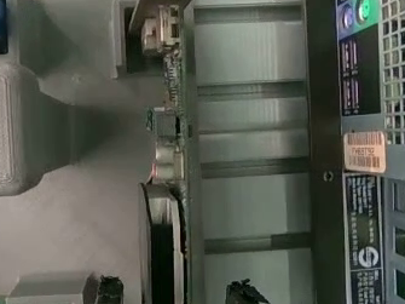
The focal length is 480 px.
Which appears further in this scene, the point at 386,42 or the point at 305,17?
the point at 305,17

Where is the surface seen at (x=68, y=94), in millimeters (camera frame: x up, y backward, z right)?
(28, -233, -67)

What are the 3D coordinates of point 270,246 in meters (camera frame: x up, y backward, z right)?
(-0.050, -0.255, 0.035)

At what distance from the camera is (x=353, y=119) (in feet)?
0.739

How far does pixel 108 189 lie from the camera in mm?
237

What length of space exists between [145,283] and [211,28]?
5.37 inches

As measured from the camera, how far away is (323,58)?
9.26 inches

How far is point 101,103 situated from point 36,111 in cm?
13.3

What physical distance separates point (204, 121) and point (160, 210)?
8.9 centimetres

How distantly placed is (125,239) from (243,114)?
0.088 m

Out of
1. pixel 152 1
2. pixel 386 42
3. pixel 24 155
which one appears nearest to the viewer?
pixel 24 155

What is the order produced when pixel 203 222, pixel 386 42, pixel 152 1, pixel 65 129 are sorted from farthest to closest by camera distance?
pixel 203 222, pixel 65 129, pixel 386 42, pixel 152 1

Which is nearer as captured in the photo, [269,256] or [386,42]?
[386,42]

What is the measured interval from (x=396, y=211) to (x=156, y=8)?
0.149m

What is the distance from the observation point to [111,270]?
0.238 m

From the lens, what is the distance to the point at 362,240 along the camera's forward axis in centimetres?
24.2

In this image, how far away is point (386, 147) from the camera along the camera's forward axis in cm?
19.9

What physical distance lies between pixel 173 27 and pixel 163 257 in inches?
3.11

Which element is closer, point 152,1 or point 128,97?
point 152,1

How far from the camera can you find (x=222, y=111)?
0.818 feet

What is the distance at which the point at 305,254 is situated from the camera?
25.6 centimetres

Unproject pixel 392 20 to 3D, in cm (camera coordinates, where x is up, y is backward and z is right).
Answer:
(5.0, -18.9, 7.2)

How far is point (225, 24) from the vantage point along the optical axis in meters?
0.248
